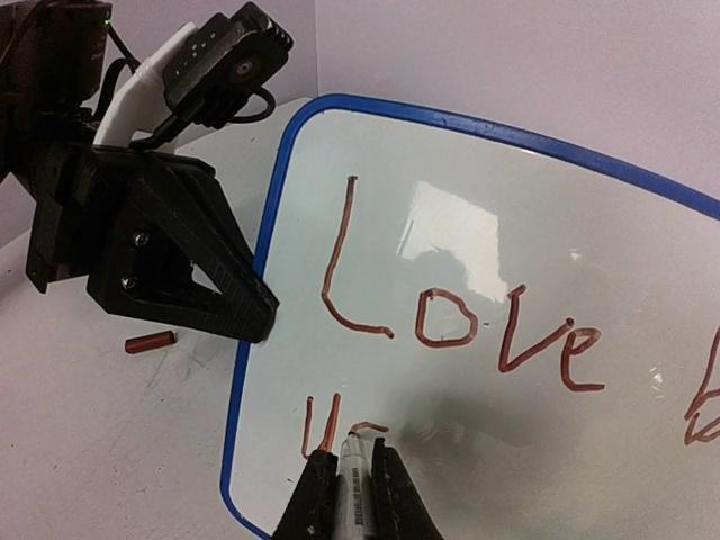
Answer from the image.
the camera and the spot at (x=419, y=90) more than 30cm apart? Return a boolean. True
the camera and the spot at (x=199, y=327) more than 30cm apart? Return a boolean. False
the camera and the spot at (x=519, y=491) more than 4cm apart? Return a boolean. True
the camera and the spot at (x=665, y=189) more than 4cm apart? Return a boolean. True
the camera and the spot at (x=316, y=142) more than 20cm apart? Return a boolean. False
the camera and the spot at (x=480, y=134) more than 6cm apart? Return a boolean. True
